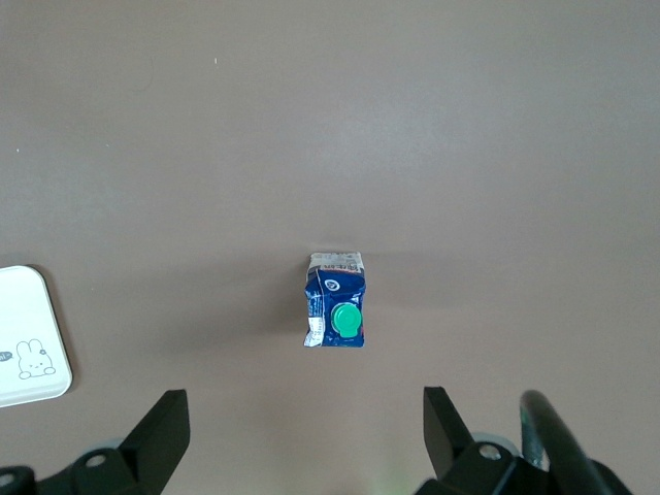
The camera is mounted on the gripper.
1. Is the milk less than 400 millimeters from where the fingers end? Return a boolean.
true
